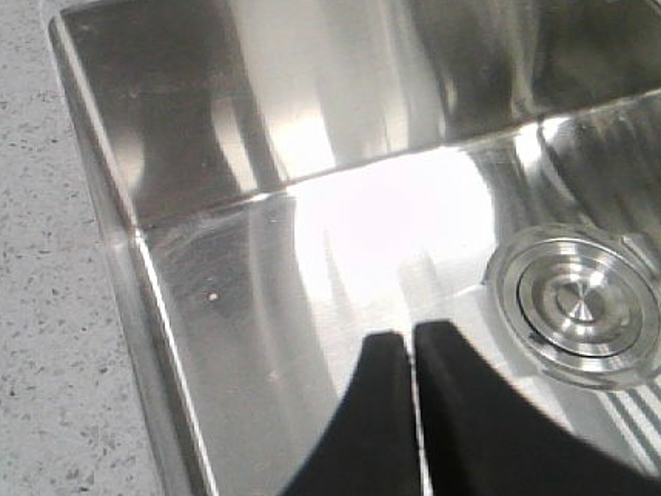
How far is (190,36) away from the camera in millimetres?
431

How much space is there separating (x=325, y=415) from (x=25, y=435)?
0.231 meters

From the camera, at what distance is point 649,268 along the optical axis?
1.771 ft

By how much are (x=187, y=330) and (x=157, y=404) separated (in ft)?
0.668

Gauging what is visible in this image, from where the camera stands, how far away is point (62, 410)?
0.842ft

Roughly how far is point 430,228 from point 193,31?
0.220 metres

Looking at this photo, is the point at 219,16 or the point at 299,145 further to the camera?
the point at 299,145

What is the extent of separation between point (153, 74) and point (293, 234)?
0.151 metres

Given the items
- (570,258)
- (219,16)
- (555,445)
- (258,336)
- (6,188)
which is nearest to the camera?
(555,445)

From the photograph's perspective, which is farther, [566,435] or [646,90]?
[646,90]

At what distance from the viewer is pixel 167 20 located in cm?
41.8

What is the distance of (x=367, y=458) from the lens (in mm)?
82

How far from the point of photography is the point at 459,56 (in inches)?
20.53

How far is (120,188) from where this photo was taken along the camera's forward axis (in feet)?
1.633

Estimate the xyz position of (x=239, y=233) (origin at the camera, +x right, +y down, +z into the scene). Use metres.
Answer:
(-0.063, -0.010, 0.528)

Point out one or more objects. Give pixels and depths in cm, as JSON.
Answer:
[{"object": "round drain", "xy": [583, 304], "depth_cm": 51.9}]

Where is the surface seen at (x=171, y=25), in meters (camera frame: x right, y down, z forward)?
(-0.089, -0.125, 0.421)

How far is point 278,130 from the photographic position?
51.3cm
